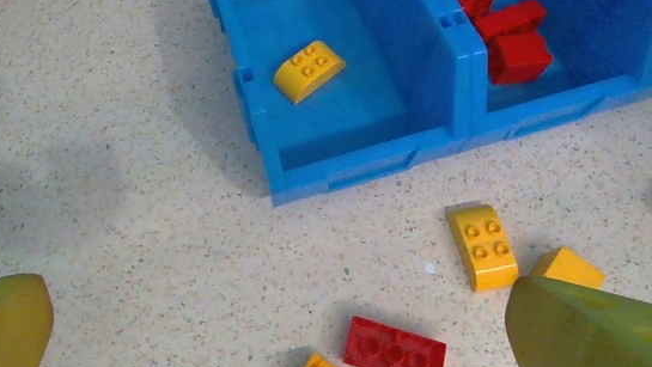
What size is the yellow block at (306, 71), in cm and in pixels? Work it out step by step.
Actual size ≈ 5.9 cm
Edges: (281, 90), (333, 51)
Apparent size = √((333 - 281)² + (90 - 51)²) = 65 px
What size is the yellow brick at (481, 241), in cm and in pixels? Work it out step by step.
Actual size ≈ 5.9 cm
Edges: (470, 208), (498, 287)
Apparent size = √((498 - 470)² + (287 - 208)²) = 84 px
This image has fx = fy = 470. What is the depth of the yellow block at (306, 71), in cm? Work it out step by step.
Distance from the camera = focal length · actual size / apparent size = 470 · 5.9 / 65 = 42.7 cm
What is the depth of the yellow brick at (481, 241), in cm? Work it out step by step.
Distance from the camera = focal length · actual size / apparent size = 470 · 5.9 / 84 = 33.0 cm
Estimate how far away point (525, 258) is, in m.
0.35
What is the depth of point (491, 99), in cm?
41.3
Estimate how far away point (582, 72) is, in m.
0.40
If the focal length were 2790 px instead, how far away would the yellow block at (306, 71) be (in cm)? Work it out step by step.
Distance from the camera = focal length · actual size / apparent size = 2790 · 5.9 / 65 = 253.2 cm
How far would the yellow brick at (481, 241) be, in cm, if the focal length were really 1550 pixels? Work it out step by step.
Distance from the camera = focal length · actual size / apparent size = 1550 · 5.9 / 84 = 108.9 cm
